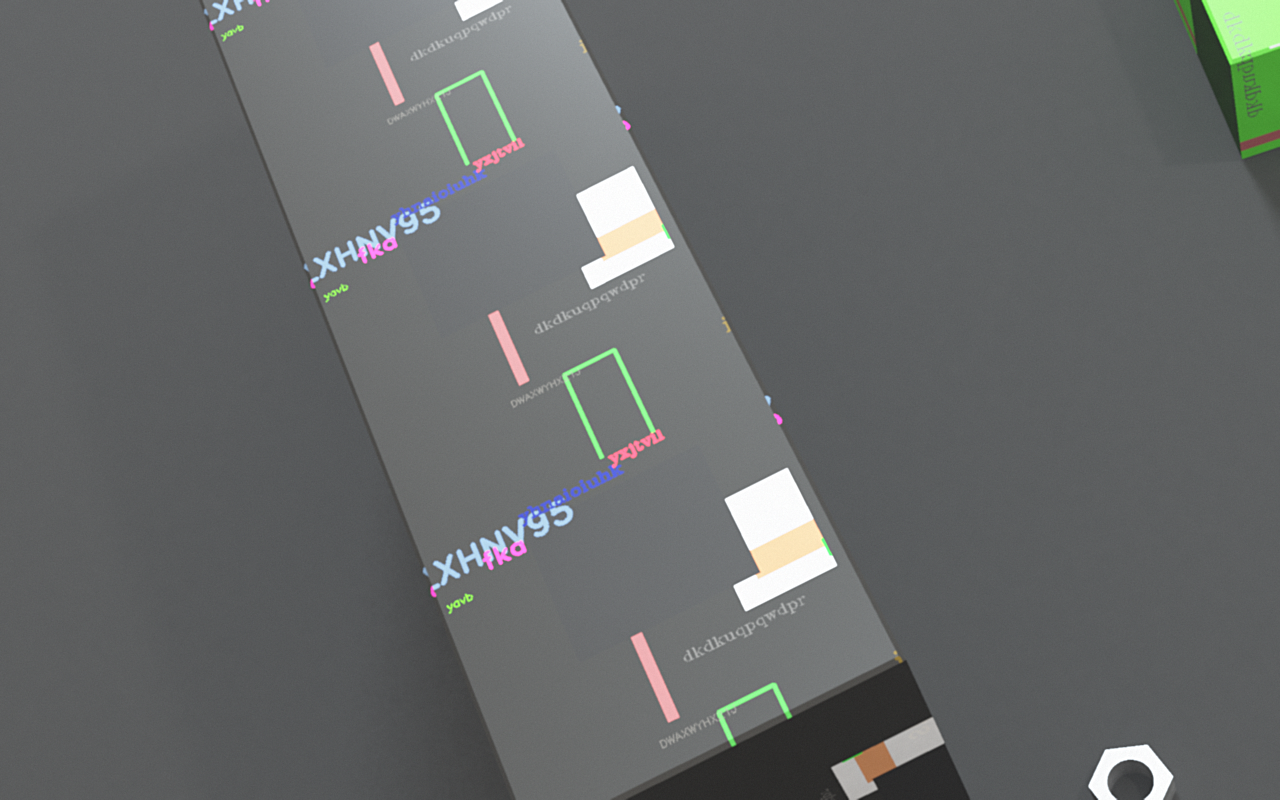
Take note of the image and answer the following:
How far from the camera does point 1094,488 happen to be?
1.950 ft

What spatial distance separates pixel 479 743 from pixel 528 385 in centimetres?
20.8

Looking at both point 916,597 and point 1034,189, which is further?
point 1034,189

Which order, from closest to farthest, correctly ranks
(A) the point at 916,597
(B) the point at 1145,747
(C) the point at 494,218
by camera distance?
(C) the point at 494,218 < (B) the point at 1145,747 < (A) the point at 916,597

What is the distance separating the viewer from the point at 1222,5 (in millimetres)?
602

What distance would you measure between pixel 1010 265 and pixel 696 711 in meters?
0.28

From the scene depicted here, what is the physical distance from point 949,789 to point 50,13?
1.536 ft

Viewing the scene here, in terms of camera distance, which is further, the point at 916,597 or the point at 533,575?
the point at 916,597

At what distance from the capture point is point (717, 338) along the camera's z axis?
412 mm

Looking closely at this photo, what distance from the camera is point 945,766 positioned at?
41.1 cm

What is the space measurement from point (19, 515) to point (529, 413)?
0.31m

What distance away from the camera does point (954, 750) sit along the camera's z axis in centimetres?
57.1

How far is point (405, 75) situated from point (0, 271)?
0.30 m

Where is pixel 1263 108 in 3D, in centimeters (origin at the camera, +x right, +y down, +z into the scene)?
(15.5, -7.3, 61.1)

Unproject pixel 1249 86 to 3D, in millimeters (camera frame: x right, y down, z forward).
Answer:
(150, -77, 603)

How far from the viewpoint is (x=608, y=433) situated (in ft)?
1.34

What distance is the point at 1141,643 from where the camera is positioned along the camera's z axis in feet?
1.88

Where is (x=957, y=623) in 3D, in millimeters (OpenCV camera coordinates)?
(76, 53, 587)

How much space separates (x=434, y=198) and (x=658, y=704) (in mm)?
112

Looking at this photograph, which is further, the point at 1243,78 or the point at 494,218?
the point at 1243,78

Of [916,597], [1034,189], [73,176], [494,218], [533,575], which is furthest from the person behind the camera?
[73,176]

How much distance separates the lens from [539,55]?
454mm

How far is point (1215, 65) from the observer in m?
0.62
